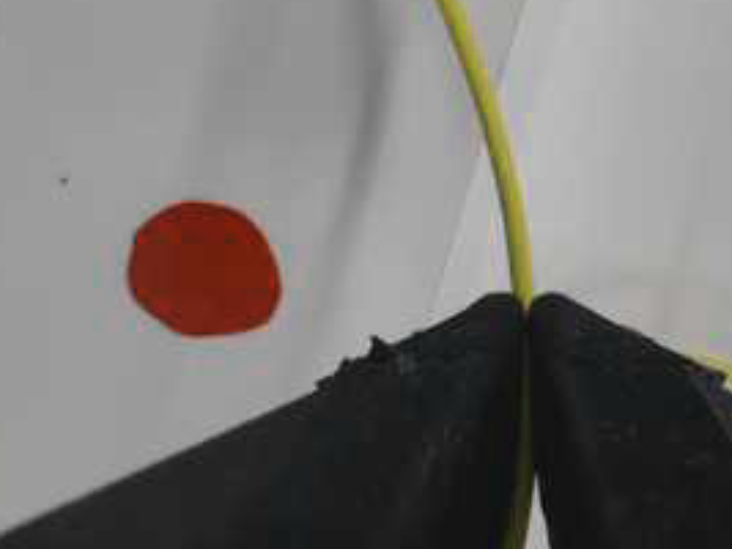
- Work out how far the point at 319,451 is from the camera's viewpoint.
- 10.2 cm
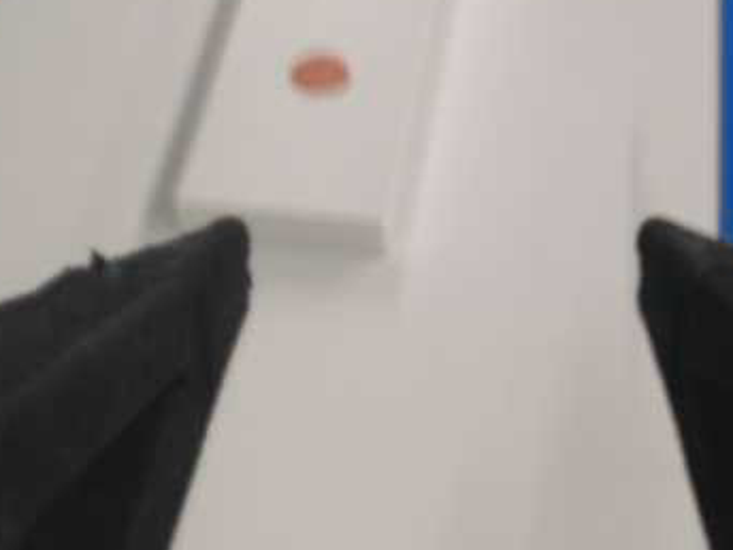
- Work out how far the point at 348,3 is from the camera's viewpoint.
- 36.9 cm
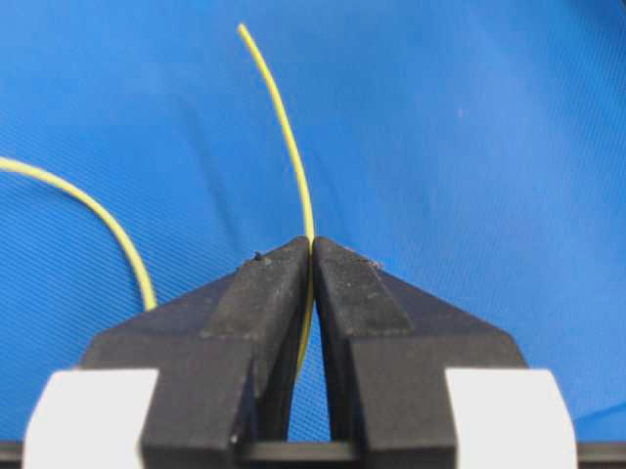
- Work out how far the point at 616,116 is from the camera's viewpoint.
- 23.6 cm
